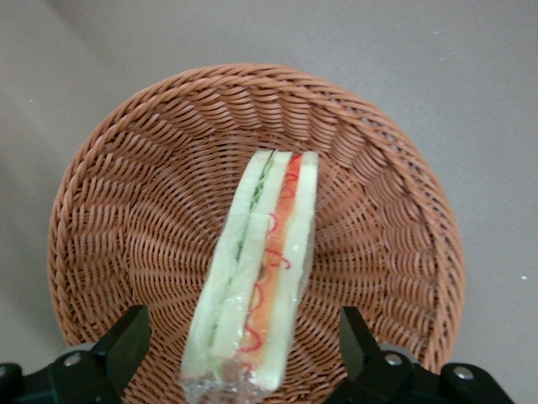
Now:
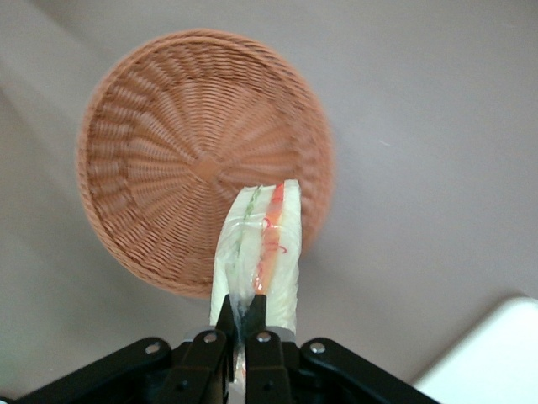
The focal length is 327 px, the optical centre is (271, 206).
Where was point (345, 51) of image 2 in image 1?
[492, 128]
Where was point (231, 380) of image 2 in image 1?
on the gripper
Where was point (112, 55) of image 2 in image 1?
[128, 72]
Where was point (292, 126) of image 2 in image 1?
[387, 233]
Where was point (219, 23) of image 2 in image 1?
[299, 50]
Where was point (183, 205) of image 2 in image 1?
hidden
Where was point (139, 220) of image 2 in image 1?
hidden
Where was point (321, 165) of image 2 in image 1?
[436, 320]
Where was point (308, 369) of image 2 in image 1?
on the gripper
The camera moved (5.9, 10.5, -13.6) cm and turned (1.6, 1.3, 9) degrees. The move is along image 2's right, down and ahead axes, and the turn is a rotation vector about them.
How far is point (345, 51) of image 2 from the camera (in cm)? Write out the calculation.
Match in image 1: (492, 128)
Lens distortion: small
Corrected for the turn = (492, 128) rotated by (-1.6, -1.3, -9) degrees = (466, 106)
Disparity in x = 466 - 345 = 121 px
Pixels from centre = 466 - 271 = 195 px
Depth = (focal length × move right - pixels from centre × move ahead) / disparity = (327 × 5.9 - 195 × (-13.6)) / 121 = (1929.3 - (-2652)) / 121 = 4581.3 / 121 = 37.9 cm
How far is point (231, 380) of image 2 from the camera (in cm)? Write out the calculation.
Match in image 1: it moves with the camera, so can't triangulate
Depth by eye ≈ 12.9 cm
